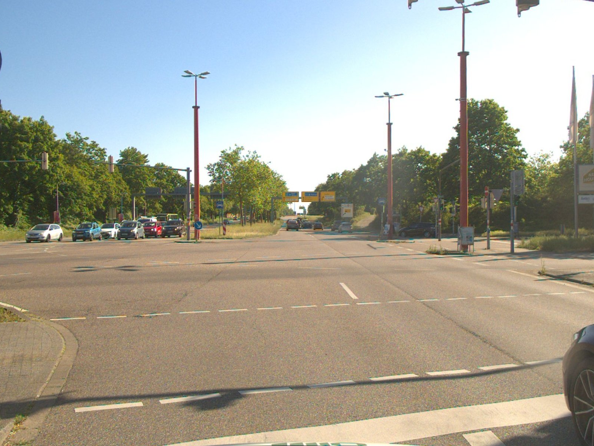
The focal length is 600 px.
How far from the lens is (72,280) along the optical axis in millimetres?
15525

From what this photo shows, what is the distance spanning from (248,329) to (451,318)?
3.45m

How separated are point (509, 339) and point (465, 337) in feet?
1.93

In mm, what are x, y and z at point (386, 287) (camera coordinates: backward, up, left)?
(-14279, -1467, -2130)

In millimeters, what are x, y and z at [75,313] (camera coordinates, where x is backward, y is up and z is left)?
(-10360, -1494, 3850)

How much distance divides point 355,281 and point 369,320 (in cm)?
608

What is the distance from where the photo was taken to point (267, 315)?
33.3ft

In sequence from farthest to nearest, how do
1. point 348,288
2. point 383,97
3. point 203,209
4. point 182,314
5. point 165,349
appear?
point 383,97 → point 203,209 → point 348,288 → point 182,314 → point 165,349

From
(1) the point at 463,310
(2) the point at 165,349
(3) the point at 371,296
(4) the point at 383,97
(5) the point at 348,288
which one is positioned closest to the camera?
(2) the point at 165,349

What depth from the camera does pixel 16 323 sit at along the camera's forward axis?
9.15m

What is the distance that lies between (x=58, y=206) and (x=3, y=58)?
71477 mm

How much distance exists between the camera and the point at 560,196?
70273 millimetres

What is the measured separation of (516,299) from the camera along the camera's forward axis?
41.4 ft

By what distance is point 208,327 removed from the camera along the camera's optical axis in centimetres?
896

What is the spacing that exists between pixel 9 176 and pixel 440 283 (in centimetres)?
5688

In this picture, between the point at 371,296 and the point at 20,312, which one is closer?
the point at 20,312

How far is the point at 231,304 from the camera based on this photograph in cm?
1129

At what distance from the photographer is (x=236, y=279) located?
15.9m

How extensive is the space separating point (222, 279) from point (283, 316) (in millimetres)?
6114

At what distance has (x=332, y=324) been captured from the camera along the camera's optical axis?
30.2ft

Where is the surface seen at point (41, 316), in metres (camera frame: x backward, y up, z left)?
(-9.95, -1.48, 4.26)

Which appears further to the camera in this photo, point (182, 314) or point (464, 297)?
point (464, 297)

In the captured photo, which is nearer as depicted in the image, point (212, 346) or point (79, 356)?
point (79, 356)
